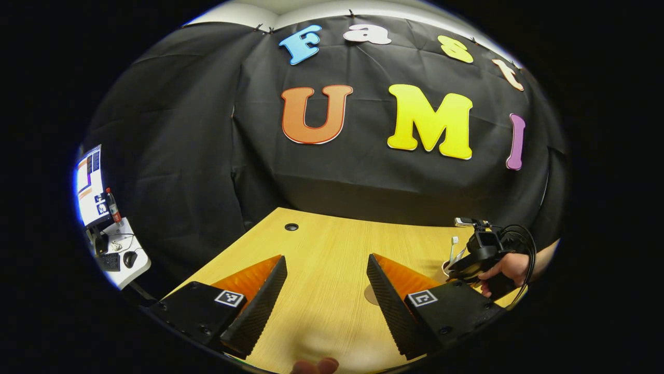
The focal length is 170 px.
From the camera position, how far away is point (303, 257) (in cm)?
42.8

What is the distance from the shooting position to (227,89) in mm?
462

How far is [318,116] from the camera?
0.56 m

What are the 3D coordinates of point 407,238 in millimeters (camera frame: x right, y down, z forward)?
(274, 186, 535)

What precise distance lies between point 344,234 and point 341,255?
0.11 m

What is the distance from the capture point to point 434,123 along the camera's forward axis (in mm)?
477

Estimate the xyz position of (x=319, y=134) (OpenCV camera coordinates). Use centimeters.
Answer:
(-4.7, -24.6, 57.9)

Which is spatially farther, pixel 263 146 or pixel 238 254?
pixel 263 146

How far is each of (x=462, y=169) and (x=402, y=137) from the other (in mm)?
294

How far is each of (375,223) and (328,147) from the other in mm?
378

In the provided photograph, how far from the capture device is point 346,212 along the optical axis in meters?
0.66

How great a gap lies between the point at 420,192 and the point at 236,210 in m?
0.81

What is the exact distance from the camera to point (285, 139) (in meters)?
0.60

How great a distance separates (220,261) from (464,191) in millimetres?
901

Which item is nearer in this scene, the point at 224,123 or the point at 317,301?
the point at 317,301

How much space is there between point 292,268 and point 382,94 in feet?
2.30

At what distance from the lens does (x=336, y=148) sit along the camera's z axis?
1.917ft

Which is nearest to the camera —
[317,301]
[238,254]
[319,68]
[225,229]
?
[317,301]

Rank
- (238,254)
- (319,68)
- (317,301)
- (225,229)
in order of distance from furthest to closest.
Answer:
(225,229) → (319,68) → (238,254) → (317,301)

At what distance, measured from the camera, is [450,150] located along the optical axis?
494 mm

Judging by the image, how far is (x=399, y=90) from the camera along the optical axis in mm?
463

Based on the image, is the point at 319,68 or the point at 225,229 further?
the point at 225,229

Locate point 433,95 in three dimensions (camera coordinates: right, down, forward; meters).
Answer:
(0.382, -0.417, 0.434)
